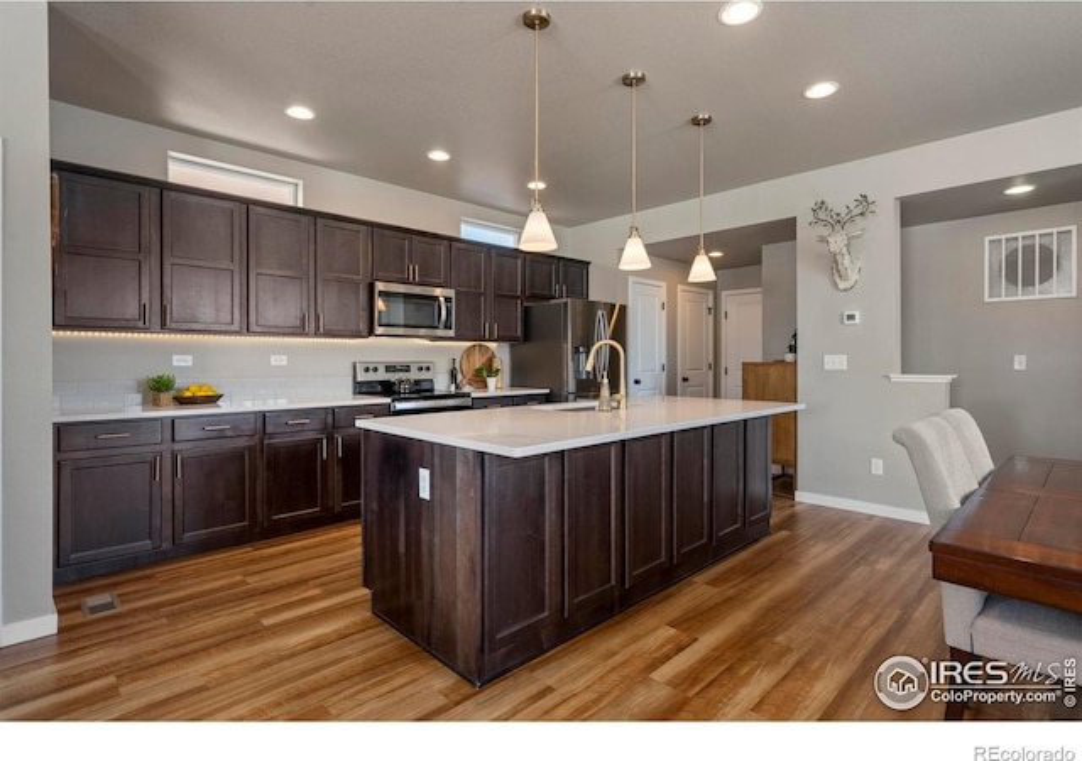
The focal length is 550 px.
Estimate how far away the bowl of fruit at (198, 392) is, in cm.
348.5
